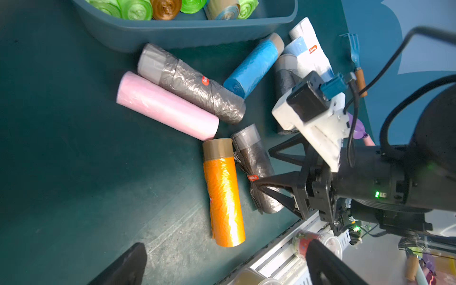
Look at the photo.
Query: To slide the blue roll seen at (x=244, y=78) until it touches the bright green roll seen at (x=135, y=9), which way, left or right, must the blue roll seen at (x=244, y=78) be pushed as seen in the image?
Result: Left
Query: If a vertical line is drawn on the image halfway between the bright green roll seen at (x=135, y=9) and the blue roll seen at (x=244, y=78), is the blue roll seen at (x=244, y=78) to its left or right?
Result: Right
